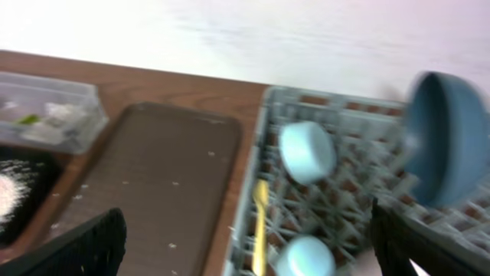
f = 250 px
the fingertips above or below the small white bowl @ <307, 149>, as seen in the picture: below
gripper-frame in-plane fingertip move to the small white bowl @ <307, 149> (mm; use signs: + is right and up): (+106, -120)
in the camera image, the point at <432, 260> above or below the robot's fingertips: below
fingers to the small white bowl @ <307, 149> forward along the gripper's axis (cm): 29.7
